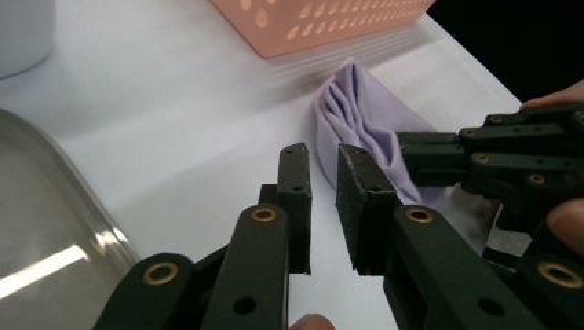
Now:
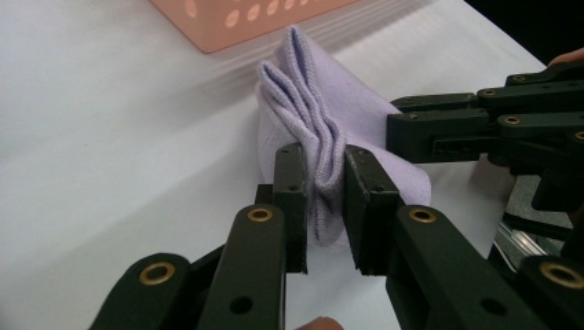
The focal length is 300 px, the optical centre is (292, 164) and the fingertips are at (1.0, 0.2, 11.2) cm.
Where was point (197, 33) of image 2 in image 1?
[261, 41]
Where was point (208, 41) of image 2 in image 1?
[268, 49]
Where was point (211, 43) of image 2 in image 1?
[270, 50]
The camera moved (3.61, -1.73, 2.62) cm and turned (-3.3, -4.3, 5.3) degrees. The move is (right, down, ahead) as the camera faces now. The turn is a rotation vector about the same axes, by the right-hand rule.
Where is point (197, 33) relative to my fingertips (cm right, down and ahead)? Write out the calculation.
Same point in image 1: (261, 41)
Lens distortion: small
With the camera's turn undone = (261, 41) rotated by (3.3, 4.3, -5.3) degrees = (271, 24)
Parallax in x = 271 − 197 = 74 px
Pixels from centre = 271 − 292 = -21 px
Depth = (focal length × move right − pixels from centre × move ahead) / parallax = (300 × 3.61 − (-21) × 2.62) / 74 = (1083 − (-55.02)) / 74 = 1138.02 / 74 = 15.4 cm
Right of the camera = (x − centre x) × depth / focal length = (197 − 292) × 15.4 / 300 = -4.9 cm
Down from the camera = (y − centre y) × depth / focal length = (33 − 164) × 15.4 / 300 = -6.7 cm
From the fingertips = (right, down, depth) − fingertips = (-4.9, -6.7, 15.4) − (1.0, 0.2, 11.2) = (-5.9, -6.9, 4.2) cm
Between the fingers? no
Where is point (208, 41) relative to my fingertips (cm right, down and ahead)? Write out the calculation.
Same point in image 1: (268, 49)
Lens distortion: small
With the camera's turn undone = (268, 49) rotated by (3.3, 4.3, -5.3) degrees = (279, 31)
Parallax in x = 279 − 208 = 71 px
Pixels from centre = 279 − 292 = -13 px
Depth = (focal length × move right − pixels from centre × move ahead) / parallax = (300 × 3.61 − (-13) × 2.62) / 71 = (1083 − (-34.06)) / 71 = 1117.06 / 71 = 15.7 cm
Right of the camera = (x − centre x) × depth / focal length = (208 − 292) × 15.7 / 300 = -4.4 cm
Down from the camera = (y − centre y) × depth / focal length = (41 − 164) × 15.7 / 300 = -6.4 cm
From the fingertips = (right, down, depth) − fingertips = (-4.4, -6.4, 15.7) − (1.0, 0.2, 11.2) = (-5.4, -6.6, 4.5) cm
Between the fingers? no
